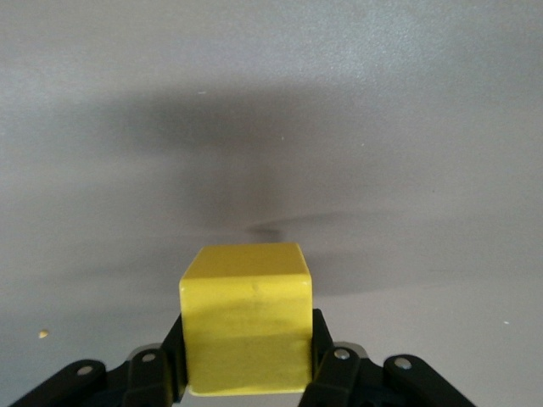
Please tell me the depth of the cube at pixel 246,322 as seen from the camera.

12.9 centimeters

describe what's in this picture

A black two-fingered gripper has a yellow block between its fingers, over a plain grey surface with soft shadows and a few small specks.

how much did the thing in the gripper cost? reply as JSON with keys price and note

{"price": null, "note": "can't tell the price from a photo"}

Between the surface at 379,336 and the surface at 408,78, which is at greater depth?

the surface at 379,336

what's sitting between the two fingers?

A yellow block is between the two black gripper fingers.

i need the depth for the surface at 263,331

13.0 centimeters

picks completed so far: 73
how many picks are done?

73 picks

Which sits closer to the camera, the surface at 330,30 or the surface at 348,231, in this frame?

the surface at 330,30

